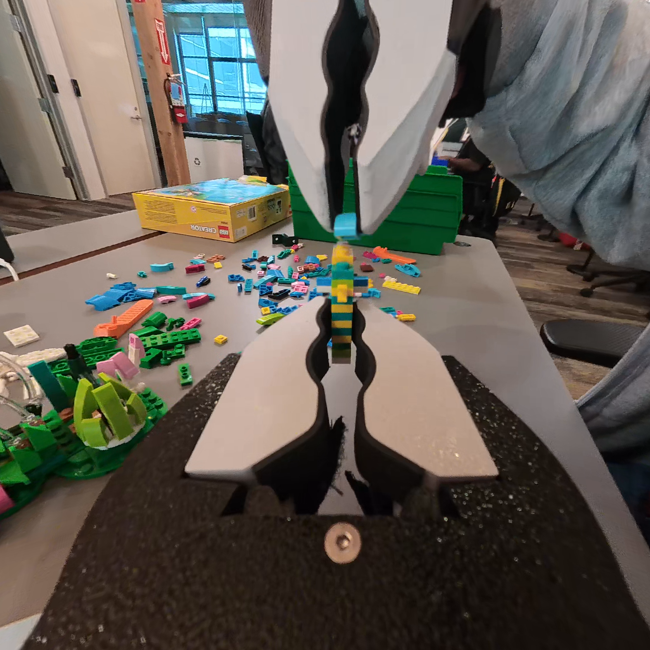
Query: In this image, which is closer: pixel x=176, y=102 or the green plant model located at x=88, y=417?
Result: The green plant model located at x=88, y=417.
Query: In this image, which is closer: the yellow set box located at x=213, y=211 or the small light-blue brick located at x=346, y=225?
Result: The small light-blue brick.
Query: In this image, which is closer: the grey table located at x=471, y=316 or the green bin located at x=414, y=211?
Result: The grey table.
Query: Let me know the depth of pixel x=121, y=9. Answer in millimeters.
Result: 3806 mm.
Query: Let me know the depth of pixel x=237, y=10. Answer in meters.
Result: 4.260 m.
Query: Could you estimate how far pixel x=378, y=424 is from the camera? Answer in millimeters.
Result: 73 mm.
